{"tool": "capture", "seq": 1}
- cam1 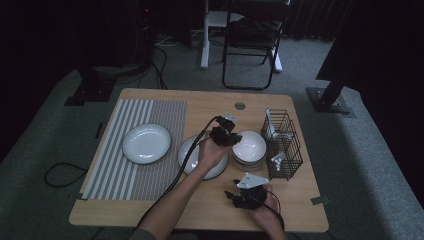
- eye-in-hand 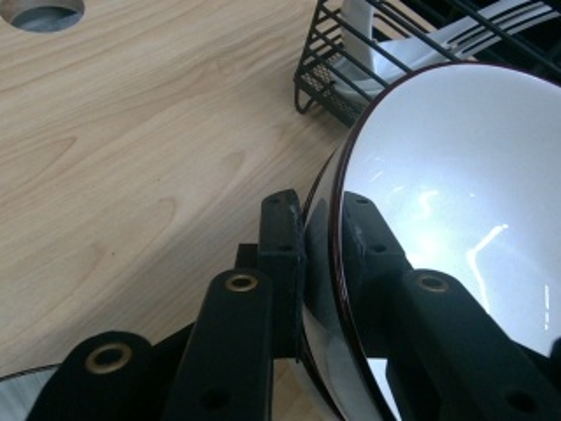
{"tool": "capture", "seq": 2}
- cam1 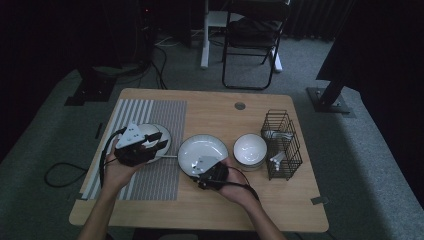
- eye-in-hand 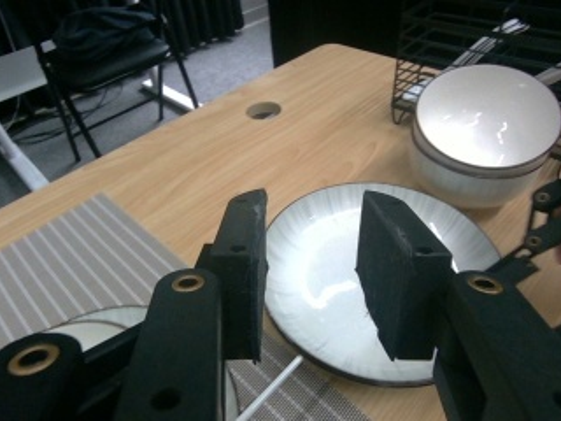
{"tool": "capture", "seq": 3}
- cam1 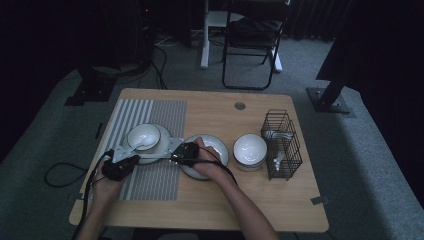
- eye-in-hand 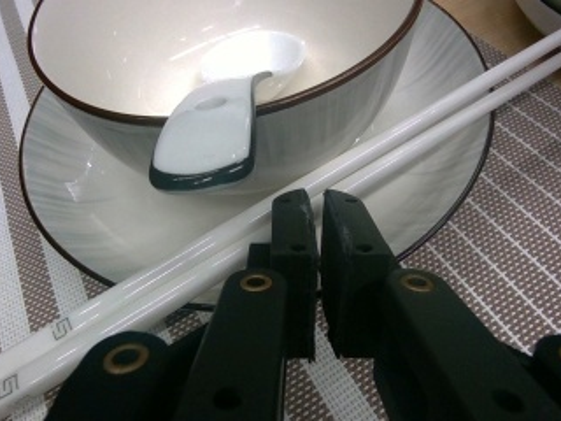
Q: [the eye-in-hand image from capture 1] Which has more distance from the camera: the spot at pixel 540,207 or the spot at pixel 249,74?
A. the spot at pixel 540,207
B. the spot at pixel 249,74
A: B.
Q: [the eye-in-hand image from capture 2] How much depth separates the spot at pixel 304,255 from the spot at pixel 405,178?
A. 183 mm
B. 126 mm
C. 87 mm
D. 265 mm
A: C.
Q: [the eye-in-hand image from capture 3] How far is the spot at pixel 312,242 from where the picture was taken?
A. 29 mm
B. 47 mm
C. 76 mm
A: C.
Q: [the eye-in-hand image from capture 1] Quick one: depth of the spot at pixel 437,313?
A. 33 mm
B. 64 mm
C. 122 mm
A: B.
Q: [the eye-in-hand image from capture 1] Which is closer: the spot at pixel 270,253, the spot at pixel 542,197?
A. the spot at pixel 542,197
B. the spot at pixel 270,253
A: B.
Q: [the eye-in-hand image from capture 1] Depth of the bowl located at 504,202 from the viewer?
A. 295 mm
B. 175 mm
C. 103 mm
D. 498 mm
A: B.
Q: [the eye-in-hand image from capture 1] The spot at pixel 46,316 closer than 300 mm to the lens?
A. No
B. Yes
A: B.
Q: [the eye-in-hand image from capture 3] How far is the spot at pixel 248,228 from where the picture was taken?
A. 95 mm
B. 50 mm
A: A.
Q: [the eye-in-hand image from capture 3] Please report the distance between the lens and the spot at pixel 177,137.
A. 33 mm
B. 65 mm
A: B.
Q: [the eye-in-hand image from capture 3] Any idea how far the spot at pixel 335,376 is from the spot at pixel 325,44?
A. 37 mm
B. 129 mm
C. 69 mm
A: B.
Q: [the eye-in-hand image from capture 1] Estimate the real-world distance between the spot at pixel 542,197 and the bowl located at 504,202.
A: 15 mm
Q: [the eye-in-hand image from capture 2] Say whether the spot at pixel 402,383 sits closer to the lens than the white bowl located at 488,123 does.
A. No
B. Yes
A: B.
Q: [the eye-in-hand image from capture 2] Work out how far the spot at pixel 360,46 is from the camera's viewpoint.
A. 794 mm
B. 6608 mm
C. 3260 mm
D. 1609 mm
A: D.
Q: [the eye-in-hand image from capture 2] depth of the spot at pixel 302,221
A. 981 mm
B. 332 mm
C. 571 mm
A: B.
